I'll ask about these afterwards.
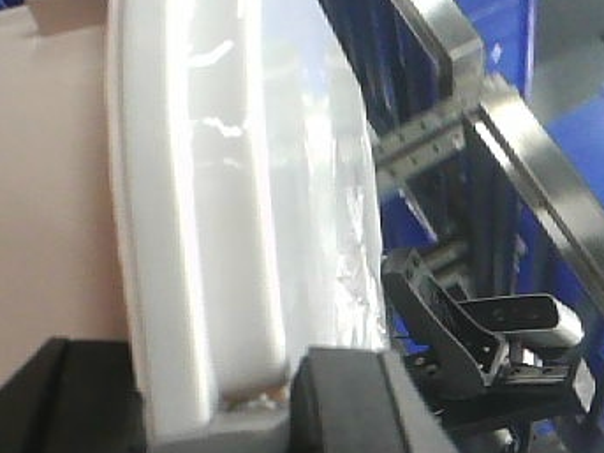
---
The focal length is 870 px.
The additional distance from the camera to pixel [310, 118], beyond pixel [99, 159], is 39 mm.
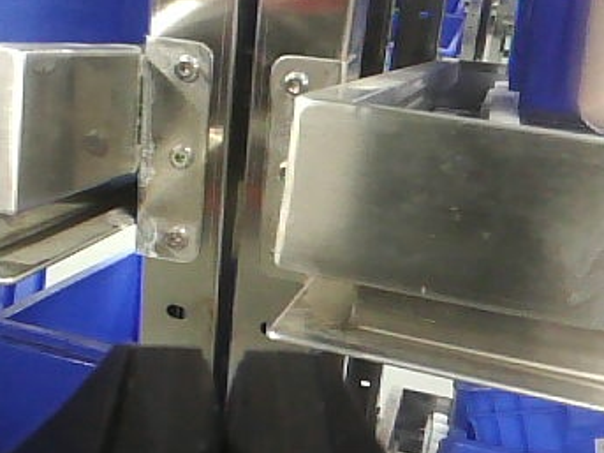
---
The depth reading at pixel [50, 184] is 389 mm.
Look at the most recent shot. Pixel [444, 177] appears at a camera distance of 325 mm.
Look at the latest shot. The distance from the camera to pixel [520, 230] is 325 mm.
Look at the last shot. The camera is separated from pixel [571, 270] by 320 mm.
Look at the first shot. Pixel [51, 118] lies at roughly 130 mm from the camera.
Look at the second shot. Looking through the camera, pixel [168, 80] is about 443 mm away.
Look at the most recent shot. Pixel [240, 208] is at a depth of 468 mm.
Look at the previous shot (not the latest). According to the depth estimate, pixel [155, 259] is 106 mm from the camera.
